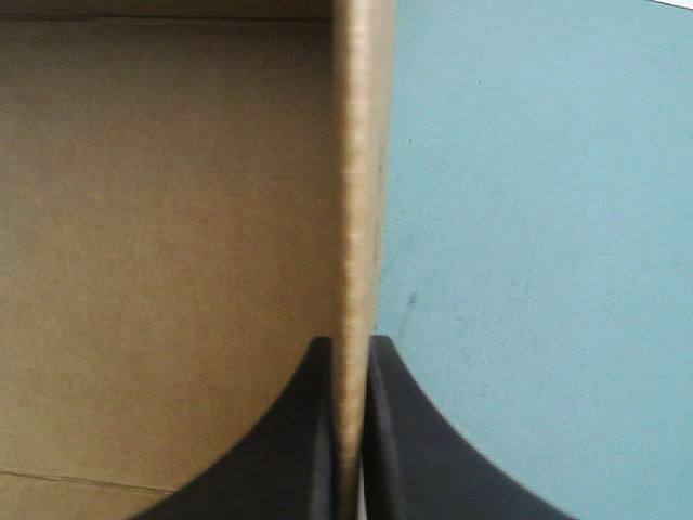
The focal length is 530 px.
How much distance separates the camera from the box @ (x=161, y=217)?
0.185 metres
how far is it the box @ (x=161, y=217) to pixel (x=184, y=301)
0.031 metres
What distance is the bare teal-green cover @ (x=541, y=217) from the camera at?
0.445 metres
What's the depth to pixel (x=643, y=496)?
0.371 metres
If I'm looking through this camera, how far away is pixel (x=690, y=186)?
0.452 metres
Taking pixel (x=154, y=230) as the closer one, how much farther is pixel (x=469, y=388)?
0.213 metres
